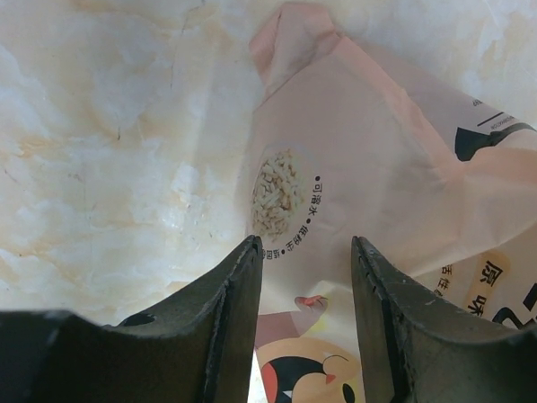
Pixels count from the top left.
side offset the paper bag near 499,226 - 8 cm to the right
